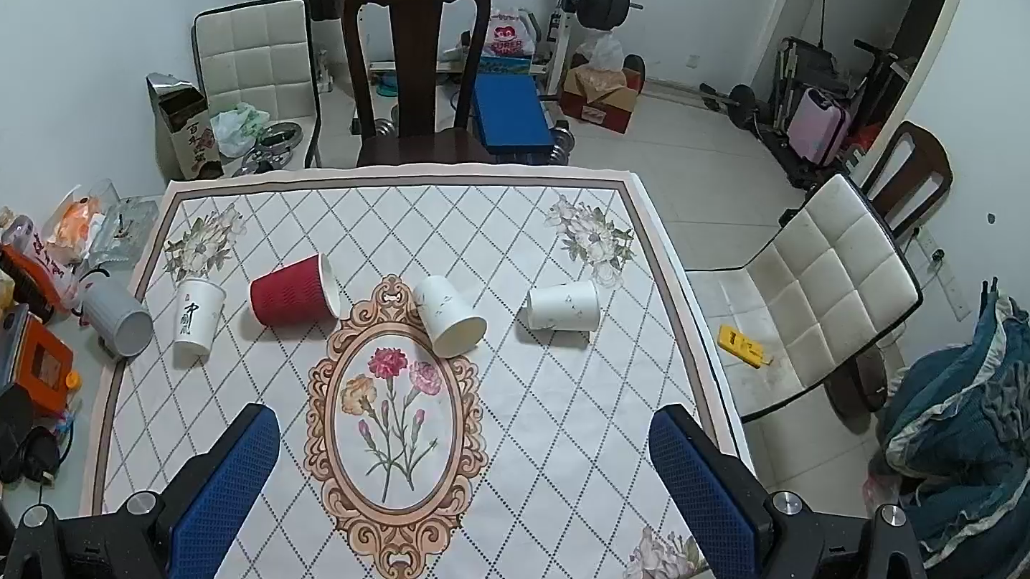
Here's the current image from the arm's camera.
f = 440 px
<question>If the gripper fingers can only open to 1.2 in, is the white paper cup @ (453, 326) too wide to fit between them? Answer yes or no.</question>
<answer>yes</answer>
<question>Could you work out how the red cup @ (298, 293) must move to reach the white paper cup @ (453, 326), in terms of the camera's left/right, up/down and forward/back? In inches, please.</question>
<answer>right 7.5 in, down 1.4 in, back 0.2 in</answer>
